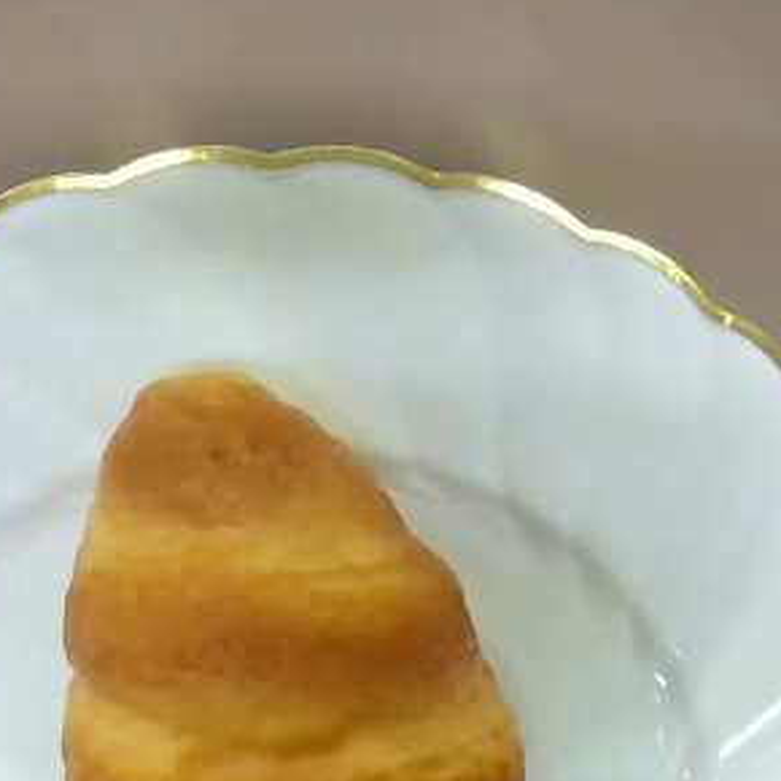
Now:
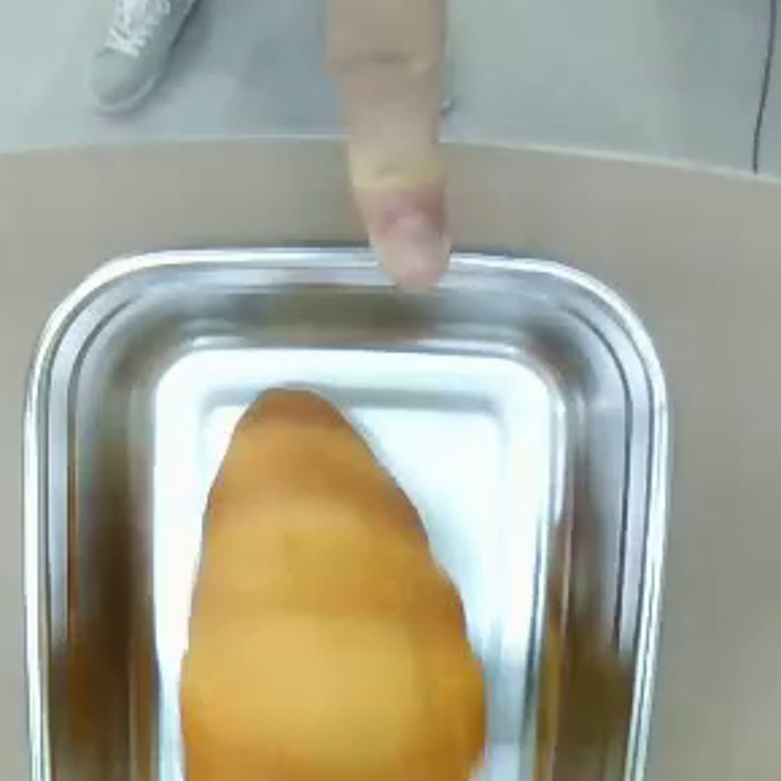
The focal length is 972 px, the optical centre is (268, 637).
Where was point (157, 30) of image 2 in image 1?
out of view
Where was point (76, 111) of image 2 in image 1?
out of view
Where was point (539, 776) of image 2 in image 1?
out of view
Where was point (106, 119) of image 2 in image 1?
out of view
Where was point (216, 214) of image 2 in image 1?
out of view
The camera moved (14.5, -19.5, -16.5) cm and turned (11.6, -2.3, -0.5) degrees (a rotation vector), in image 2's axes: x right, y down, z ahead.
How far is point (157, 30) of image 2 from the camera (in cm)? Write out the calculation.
Match in image 1: out of view, so can't triangulate
Depth by eye: about 96.3 cm
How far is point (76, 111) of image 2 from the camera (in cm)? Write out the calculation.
Match in image 1: out of view, so can't triangulate
Depth by eye: about 107.7 cm
